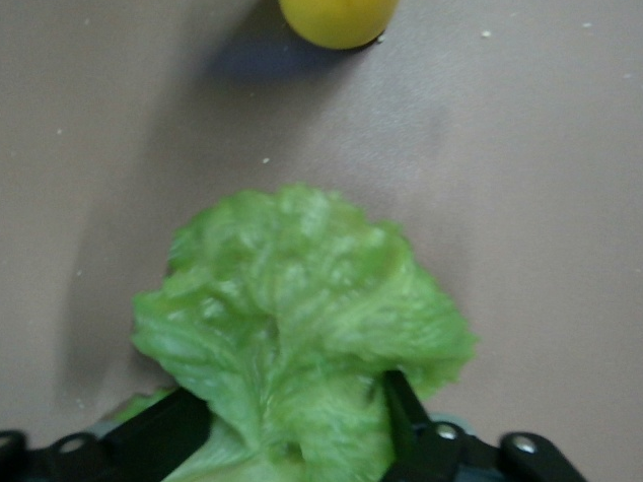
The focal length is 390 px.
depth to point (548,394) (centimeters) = 15.7
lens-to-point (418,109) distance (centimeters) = 15.9
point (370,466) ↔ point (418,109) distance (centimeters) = 13.2
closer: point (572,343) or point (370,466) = point (370,466)
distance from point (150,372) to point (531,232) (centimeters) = 15.9
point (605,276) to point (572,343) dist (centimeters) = 3.2
